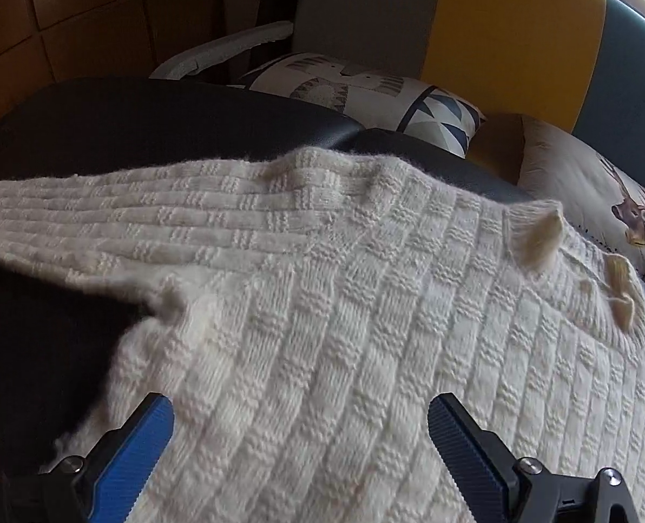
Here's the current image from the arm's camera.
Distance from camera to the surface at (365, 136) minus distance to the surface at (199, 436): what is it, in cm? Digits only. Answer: 19.1
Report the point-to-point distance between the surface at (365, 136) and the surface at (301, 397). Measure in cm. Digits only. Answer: 25.3
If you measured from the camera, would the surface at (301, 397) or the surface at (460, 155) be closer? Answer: surface at (301, 397)
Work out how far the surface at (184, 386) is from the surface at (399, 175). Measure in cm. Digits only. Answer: 17.8
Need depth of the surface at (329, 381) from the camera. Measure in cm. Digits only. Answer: 13.5
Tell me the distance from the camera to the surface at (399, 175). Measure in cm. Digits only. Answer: 21.3
